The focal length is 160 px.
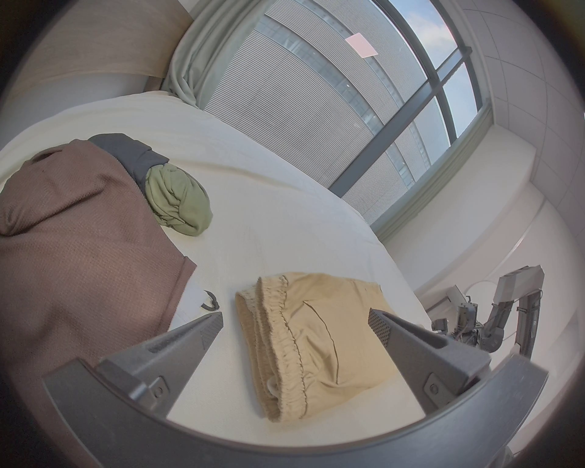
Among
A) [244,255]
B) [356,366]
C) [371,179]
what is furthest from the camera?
[371,179]

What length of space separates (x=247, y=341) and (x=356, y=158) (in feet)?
5.186

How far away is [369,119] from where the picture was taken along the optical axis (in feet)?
3.571

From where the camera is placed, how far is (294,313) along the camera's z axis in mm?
175

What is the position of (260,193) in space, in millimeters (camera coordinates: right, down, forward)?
(-87, -114, 424)

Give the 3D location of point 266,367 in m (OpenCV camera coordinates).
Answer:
(-0.026, 0.132, 0.127)

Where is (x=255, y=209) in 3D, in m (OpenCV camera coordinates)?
(-0.083, -0.059, 0.357)

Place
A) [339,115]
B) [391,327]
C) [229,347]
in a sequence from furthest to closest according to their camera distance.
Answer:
[339,115] > [229,347] > [391,327]

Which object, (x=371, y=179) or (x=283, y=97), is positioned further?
(x=371, y=179)

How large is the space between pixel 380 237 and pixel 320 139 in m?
1.374

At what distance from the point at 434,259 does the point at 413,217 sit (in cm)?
58.7

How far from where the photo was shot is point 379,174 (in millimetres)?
1402

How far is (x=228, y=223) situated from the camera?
0.882 ft

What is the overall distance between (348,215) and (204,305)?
1.028 metres

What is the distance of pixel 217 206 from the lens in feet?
0.919

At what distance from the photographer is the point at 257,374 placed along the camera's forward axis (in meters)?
0.131

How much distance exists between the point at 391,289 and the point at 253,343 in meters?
0.678

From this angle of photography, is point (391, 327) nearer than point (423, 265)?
Yes

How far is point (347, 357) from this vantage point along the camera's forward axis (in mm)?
165

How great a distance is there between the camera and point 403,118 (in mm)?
1017

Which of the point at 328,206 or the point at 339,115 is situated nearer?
the point at 328,206

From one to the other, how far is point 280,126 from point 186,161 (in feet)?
3.175

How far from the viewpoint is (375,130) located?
117.0cm
